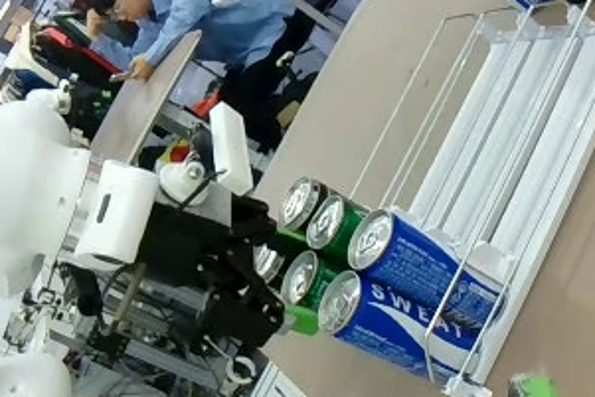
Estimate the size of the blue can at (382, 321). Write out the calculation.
Actual span ≈ 12.6 cm
Edges: (325, 294), (464, 362)
Span in pixels = √((464 − 325)² + (362 − 294)²) = 155 px
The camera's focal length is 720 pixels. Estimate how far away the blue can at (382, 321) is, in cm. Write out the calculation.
Depth = focal length × actual span ÷ span in pixels = 720 × 12.6 ÷ 155 = 58.5 cm
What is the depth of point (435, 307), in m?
0.57
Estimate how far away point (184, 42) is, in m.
2.58
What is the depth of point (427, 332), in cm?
55.3
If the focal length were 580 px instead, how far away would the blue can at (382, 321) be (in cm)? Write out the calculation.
Depth = focal length × actual span ÷ span in pixels = 580 × 12.6 ÷ 155 = 47.1 cm
